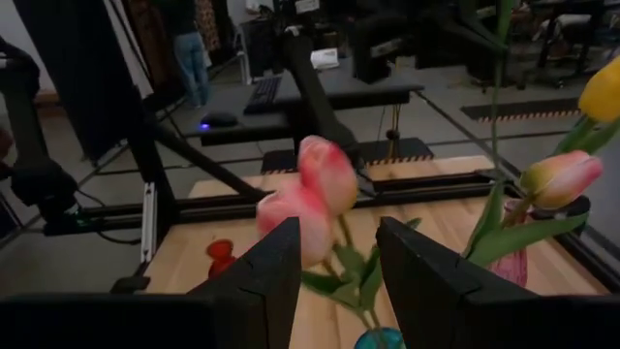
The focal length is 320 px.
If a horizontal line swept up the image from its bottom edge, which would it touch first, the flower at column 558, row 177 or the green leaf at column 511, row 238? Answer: the green leaf
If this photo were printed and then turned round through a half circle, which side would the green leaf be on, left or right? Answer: left
